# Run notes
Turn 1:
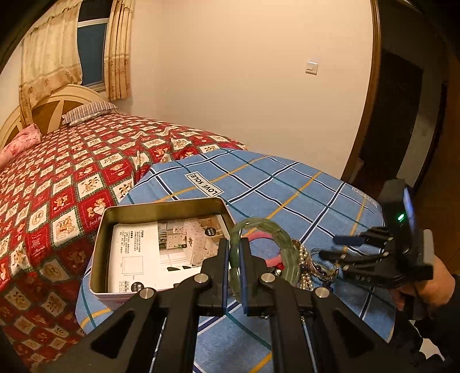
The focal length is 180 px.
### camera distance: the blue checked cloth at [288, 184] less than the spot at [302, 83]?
Yes

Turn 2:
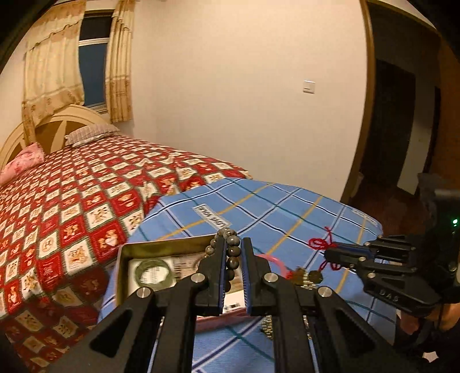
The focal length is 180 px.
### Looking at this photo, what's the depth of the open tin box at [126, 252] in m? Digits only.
0.255

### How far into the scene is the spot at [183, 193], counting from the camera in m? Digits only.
0.466

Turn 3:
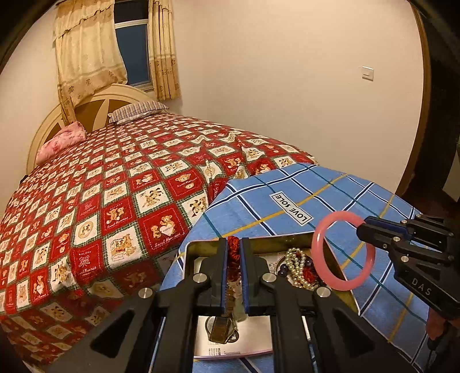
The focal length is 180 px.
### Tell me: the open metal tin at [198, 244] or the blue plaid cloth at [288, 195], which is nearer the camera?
open metal tin

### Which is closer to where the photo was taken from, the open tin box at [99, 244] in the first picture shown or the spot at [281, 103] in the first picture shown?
open tin box at [99, 244] in the first picture shown

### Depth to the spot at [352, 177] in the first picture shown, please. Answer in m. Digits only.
1.678

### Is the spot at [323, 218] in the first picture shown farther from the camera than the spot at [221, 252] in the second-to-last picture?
Yes

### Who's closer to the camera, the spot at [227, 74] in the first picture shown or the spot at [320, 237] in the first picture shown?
spot at [320, 237] in the first picture shown

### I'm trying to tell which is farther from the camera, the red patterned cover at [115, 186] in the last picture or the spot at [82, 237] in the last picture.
red patterned cover at [115, 186] in the last picture

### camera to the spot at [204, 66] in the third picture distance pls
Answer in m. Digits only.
1.883

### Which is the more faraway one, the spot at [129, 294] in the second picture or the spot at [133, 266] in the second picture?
spot at [133, 266] in the second picture

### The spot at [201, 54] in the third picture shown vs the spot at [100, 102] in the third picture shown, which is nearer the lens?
spot at [100, 102] in the third picture shown

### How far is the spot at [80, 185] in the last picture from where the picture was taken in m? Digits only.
0.485

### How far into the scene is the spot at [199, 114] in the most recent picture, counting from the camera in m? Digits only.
2.285

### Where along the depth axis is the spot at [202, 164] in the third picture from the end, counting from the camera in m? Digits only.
0.450

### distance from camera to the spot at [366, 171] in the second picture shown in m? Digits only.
1.610

